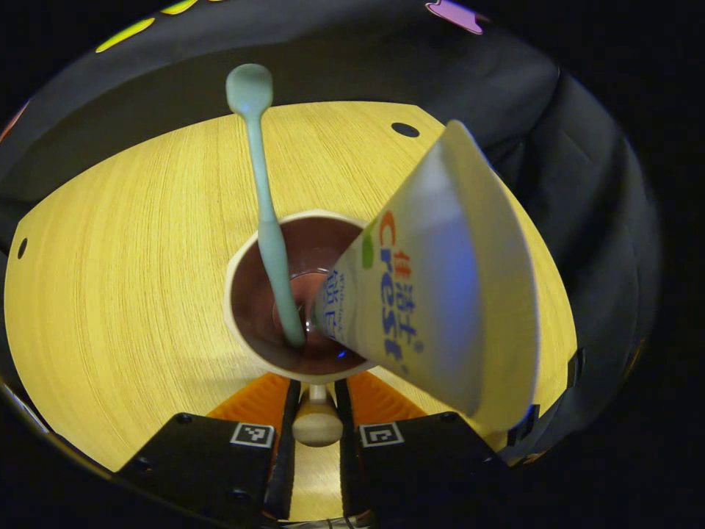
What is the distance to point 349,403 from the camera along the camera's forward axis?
0.283 feet

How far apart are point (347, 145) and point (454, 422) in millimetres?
363

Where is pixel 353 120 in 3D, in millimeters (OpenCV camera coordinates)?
(12, -276, 330)

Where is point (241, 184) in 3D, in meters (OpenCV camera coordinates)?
(-0.132, -0.114, 0.249)

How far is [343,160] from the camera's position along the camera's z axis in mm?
293

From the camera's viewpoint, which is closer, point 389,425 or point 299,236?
point 389,425

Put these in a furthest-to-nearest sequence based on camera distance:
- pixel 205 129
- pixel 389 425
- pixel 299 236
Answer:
pixel 205 129
pixel 299 236
pixel 389 425

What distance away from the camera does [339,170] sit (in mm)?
285

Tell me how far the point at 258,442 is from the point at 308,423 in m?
0.023

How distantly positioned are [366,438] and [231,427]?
5.0 centimetres

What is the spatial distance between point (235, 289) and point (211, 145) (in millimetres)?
309

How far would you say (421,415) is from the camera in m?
0.078

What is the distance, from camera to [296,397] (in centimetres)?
9.3

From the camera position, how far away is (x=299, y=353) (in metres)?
0.129

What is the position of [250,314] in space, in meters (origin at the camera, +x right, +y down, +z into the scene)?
(-0.055, 0.031, 0.117)

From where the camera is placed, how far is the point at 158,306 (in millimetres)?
183

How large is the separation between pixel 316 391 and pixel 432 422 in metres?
0.055

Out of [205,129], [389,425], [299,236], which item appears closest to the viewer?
[389,425]

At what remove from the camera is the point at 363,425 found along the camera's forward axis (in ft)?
0.223

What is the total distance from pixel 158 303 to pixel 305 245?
0.637ft

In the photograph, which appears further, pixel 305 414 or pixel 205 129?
pixel 205 129

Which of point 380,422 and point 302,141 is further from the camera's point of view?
point 302,141

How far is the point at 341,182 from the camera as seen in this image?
278mm
